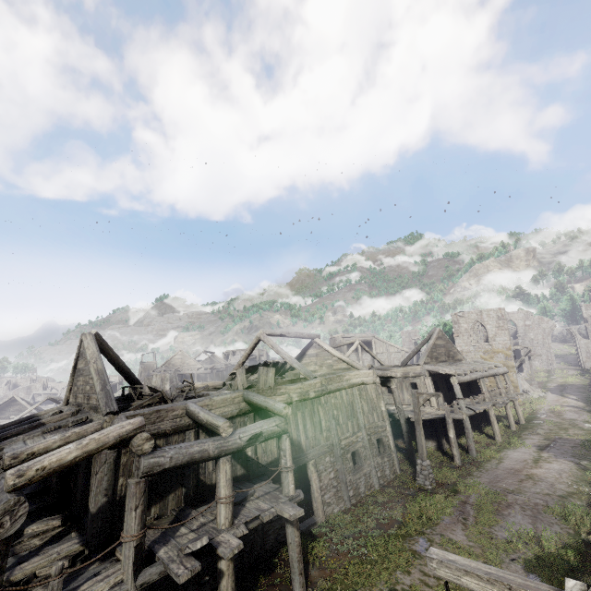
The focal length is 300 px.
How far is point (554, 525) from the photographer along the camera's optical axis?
37.1ft

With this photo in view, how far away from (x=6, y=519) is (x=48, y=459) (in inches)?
40.9

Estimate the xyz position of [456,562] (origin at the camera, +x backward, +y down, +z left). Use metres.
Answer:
(-3.28, 2.97, -1.79)

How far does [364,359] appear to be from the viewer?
49156mm

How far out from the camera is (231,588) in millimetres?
7438

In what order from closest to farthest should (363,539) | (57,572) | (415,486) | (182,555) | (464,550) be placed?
1. (57,572)
2. (182,555)
3. (464,550)
4. (363,539)
5. (415,486)

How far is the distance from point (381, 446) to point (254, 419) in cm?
937

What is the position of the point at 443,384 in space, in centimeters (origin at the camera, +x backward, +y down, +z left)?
(-2416, 728, -1212)

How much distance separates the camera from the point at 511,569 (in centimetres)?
917

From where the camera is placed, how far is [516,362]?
36000 millimetres

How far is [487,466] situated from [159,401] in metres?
18.5

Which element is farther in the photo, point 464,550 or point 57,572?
point 464,550

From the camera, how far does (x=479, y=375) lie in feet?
77.3

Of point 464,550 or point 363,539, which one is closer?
point 464,550

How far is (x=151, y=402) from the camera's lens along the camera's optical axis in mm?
11586

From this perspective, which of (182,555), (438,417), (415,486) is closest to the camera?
(182,555)

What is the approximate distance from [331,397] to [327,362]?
562 centimetres

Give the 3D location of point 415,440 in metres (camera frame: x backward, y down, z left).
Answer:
(-22.77, 11.13, -9.21)

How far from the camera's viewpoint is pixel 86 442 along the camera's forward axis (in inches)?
258

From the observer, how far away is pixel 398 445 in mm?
22859

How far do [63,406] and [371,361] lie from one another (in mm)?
42617

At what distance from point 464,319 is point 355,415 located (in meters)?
30.6
